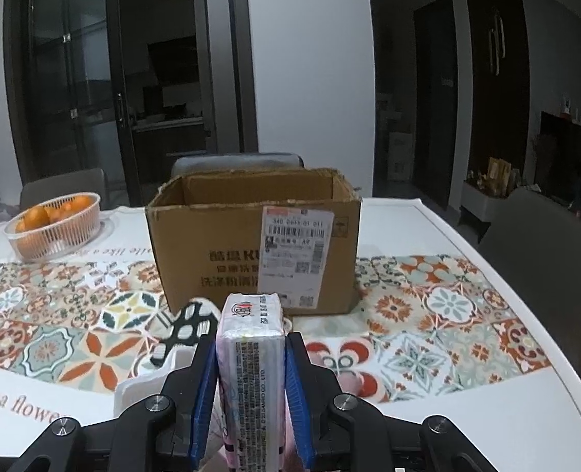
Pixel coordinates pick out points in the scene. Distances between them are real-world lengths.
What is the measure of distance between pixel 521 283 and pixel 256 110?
132.4 cm

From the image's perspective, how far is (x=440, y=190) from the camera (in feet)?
9.677

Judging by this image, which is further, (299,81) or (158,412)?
(299,81)

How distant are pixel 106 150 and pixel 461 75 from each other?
276.1 cm

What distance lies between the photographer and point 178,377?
0.083 meters

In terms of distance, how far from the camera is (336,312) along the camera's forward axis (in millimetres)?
385

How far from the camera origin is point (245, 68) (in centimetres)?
135.4

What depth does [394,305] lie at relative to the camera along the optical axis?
0.404 meters

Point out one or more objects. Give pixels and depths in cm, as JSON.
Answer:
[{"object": "cardboard box", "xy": [255, 244], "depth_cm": 33.6}, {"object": "white basket", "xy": [54, 234], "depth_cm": 51.2}, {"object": "pink tissue pack", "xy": [252, 378], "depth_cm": 10.4}]

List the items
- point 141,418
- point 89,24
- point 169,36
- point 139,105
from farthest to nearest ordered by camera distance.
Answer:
point 139,105 > point 169,36 > point 89,24 > point 141,418

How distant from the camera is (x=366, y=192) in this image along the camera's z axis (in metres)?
1.628

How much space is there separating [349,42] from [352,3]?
8.59 inches

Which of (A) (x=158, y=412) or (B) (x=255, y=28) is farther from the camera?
(B) (x=255, y=28)

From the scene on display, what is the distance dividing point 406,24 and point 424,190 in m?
1.954

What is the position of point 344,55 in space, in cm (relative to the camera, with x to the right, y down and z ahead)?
(28.0, -85.9, 133.0)

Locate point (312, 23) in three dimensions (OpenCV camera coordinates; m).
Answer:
(0.139, -1.004, 1.260)

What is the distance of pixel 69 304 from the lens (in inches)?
15.41

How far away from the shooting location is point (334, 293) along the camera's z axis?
369 millimetres
